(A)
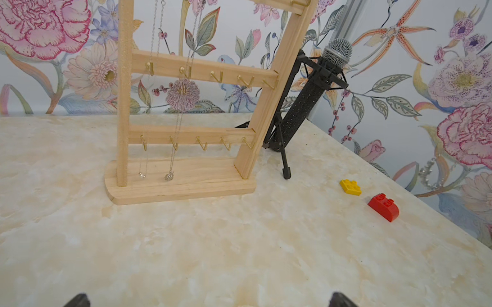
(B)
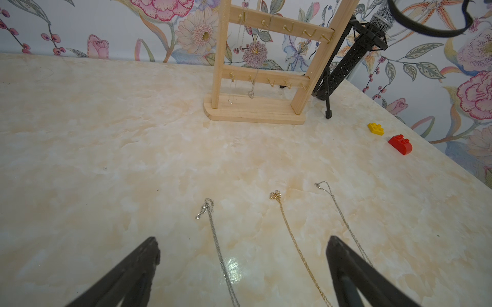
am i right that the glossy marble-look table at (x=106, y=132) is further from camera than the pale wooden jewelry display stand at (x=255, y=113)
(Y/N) N
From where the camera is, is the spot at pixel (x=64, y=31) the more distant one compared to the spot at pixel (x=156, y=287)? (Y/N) Y
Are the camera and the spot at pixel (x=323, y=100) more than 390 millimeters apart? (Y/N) Y
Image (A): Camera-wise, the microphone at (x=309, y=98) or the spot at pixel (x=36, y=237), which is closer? the spot at pixel (x=36, y=237)
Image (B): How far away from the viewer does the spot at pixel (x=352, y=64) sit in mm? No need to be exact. 469 millimeters
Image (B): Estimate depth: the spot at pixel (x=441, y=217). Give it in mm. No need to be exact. 323 millimeters
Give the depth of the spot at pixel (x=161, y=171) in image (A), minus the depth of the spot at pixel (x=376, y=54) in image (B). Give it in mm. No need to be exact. -314 millimeters
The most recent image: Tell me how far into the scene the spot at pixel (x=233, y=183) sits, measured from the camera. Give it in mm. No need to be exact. 275 millimeters
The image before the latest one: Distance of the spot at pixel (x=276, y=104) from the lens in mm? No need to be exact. 377 millimeters
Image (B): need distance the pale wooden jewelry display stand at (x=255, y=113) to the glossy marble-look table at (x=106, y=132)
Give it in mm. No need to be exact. 282 millimeters
